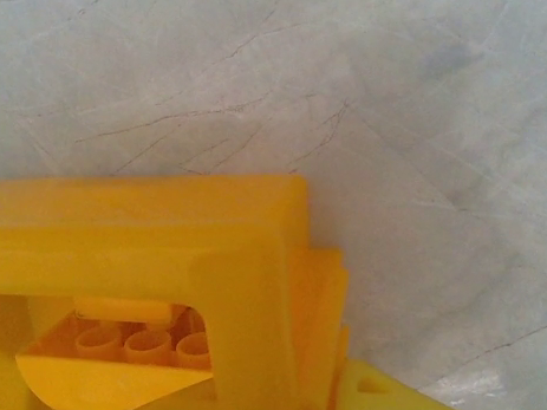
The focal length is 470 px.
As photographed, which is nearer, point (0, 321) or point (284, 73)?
point (284, 73)

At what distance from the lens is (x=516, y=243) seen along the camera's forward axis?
12.0 centimetres

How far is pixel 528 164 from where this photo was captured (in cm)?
11.4

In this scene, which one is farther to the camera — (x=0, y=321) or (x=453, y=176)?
(x=0, y=321)

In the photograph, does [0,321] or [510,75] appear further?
[0,321]

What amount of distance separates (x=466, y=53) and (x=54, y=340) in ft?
0.436

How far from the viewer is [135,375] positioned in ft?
0.387

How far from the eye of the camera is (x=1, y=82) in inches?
5.70

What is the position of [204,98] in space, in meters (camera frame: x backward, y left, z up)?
(-0.130, 0.019, 0.030)

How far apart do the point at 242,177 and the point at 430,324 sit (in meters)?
0.068

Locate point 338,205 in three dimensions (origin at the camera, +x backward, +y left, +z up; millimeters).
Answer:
(-129, -18, 0)

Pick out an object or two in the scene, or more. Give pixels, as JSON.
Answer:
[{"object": "yellow bin", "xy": [106, 219]}]

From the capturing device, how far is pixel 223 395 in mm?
62

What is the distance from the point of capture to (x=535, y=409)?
0.427 ft

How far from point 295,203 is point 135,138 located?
2.26 inches

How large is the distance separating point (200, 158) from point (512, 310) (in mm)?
97

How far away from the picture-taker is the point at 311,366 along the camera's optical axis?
0.258 feet

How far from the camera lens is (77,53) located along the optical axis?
0.446ft
